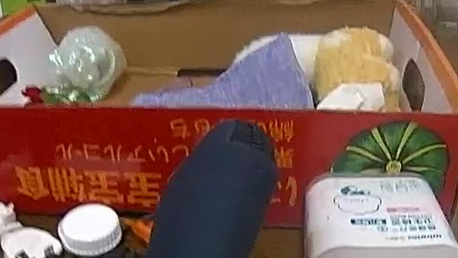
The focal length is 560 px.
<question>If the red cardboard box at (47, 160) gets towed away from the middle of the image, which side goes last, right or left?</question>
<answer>Right.</answer>
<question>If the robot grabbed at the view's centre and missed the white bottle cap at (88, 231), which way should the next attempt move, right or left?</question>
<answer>Left.</answer>
